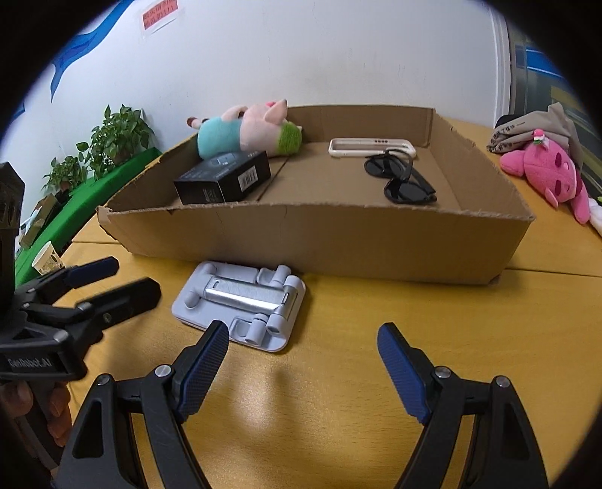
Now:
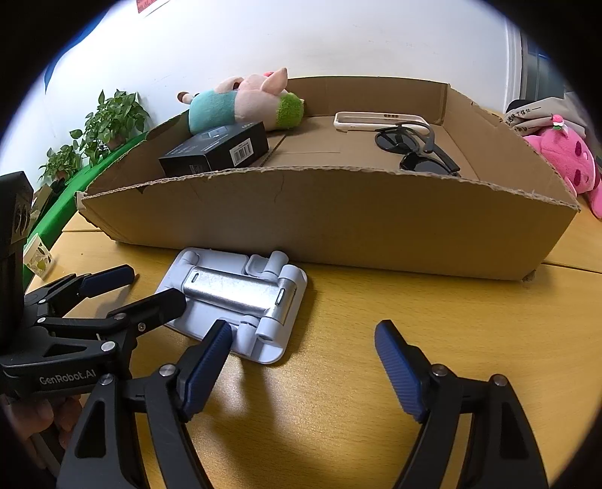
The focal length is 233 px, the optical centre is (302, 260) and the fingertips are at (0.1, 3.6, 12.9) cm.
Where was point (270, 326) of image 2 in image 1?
[278, 321]
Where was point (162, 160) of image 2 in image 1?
[176, 182]
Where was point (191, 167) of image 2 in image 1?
[204, 191]
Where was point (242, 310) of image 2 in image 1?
[254, 309]
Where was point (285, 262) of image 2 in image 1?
[289, 273]
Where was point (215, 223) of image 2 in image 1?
[232, 242]
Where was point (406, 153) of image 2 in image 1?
[391, 178]
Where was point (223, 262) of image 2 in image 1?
[238, 273]
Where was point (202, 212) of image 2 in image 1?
[223, 232]
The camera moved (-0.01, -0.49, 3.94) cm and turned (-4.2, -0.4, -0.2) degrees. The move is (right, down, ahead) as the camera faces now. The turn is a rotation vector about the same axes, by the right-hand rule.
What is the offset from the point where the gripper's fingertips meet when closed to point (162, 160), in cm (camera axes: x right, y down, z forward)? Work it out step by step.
In image 1: (176, 182)
Lens distortion: too large to triangulate
Estimated depth ≈ 22.5 cm
Right of the camera ≈ -17.0 cm
Down from the camera ≈ -12.3 cm
From the fingertips = (right, down, depth) - fingertips = (-17.0, -12.3, 22.5) - (0.1, 3.6, 12.9) = (-17.1, -15.9, 9.6) cm
Between the fingers? no
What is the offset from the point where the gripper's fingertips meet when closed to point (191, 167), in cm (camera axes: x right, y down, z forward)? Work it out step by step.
In image 1: (204, 191)
Lens distortion: too large to triangulate
Estimated depth ≈ 21.1 cm
Right of the camera ≈ -11.7 cm
Down from the camera ≈ -9.8 cm
From the fingertips = (right, down, depth) - fingertips = (-11.7, -9.8, 21.1) - (0.1, 3.6, 12.9) = (-11.8, -13.4, 8.2) cm
Between the fingers? no
